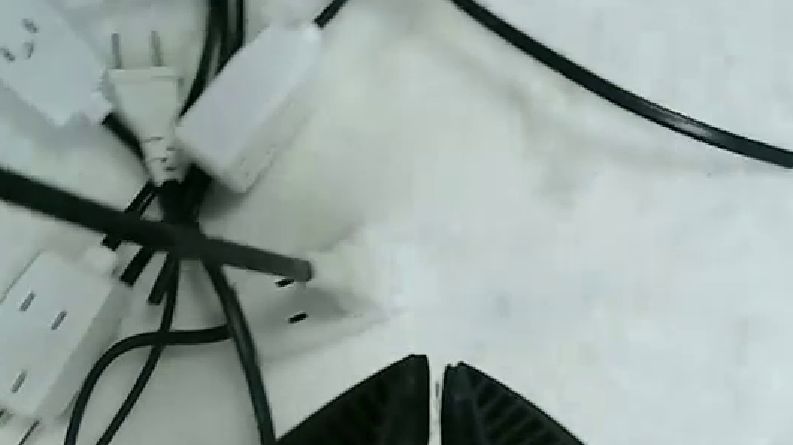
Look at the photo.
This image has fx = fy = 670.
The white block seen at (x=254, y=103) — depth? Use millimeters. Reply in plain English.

From the viewpoint of this photo, the white block seen at (x=254, y=103) is 202mm away.

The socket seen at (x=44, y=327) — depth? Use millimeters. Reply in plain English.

From the viewpoint of this photo, the socket seen at (x=44, y=327) is 211mm away.

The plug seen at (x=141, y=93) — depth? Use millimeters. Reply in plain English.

From the viewpoint of this photo, the plug seen at (x=141, y=93) is 226mm away.

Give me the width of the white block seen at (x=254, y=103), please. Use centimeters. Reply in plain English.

The width of the white block seen at (x=254, y=103) is 3.0cm.

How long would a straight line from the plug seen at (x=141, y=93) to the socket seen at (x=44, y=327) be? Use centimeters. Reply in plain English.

The distance separating the plug seen at (x=141, y=93) and the socket seen at (x=44, y=327) is roughly 8.2cm.

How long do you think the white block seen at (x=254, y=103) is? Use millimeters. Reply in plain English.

At full length, the white block seen at (x=254, y=103) measures close to 59mm.

